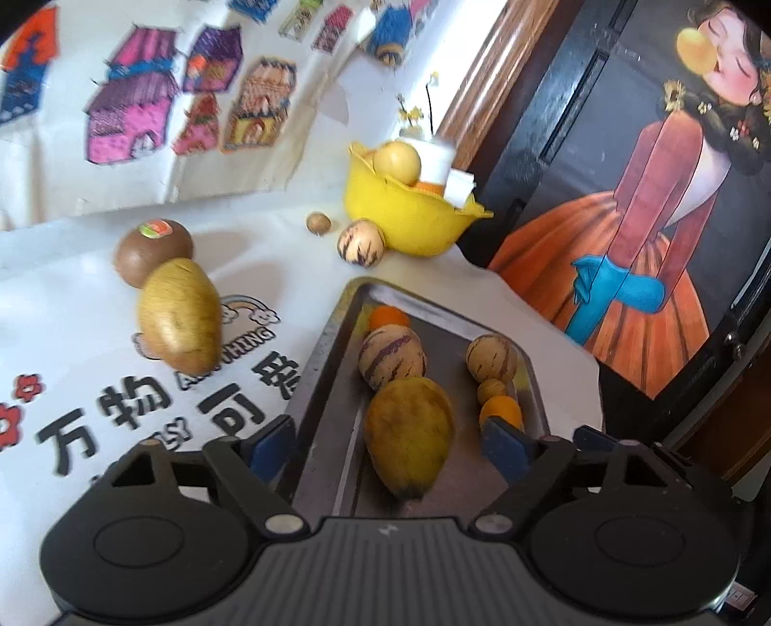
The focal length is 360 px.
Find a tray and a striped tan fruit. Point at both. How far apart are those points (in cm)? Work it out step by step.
Tray: pixel (330, 476), depth ≈ 18.7 cm
Striped tan fruit: pixel (392, 353), depth ≈ 23.9 cm
Gap in the image plane ≈ 7.6 cm
Depth gap = 23.9 − 18.7 = 5.2 cm
Total distance = √(gap in the image plane² + depth gap²) = √(7.6² + 5.2²) = 9.2 cm
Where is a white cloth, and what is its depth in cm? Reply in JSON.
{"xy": [247, 261], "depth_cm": 31.2}
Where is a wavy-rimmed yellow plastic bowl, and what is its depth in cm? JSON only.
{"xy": [418, 222], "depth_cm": 42.0}
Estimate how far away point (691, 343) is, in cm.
67.5
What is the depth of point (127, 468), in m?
0.071
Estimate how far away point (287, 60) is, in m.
0.270
